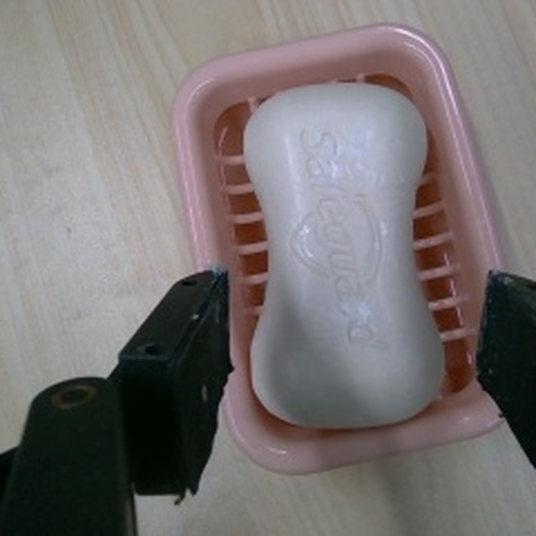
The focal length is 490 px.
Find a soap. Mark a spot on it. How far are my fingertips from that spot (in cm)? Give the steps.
Where the fingertips would meet: pixel (345, 296), depth ≈ 11.2 cm
Soap: pixel (342, 257), depth ≈ 11.9 cm
Ahead = object depth − fingertip depth = 11.9 − 11.2 = 0.7 cm
Right of the fingertips ≈ 0.0 cm
Down from the fingertips ≈ -0.9 cm
Total distance = √(ahead² + right² + down²) = √(0.7² + 0.0² + (-0.9)²) = 1.1 cm
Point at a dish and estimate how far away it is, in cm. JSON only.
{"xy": [199, 144], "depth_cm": 14.2}
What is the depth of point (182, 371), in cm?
7.0
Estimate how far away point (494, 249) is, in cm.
13.6
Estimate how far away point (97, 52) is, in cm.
18.1
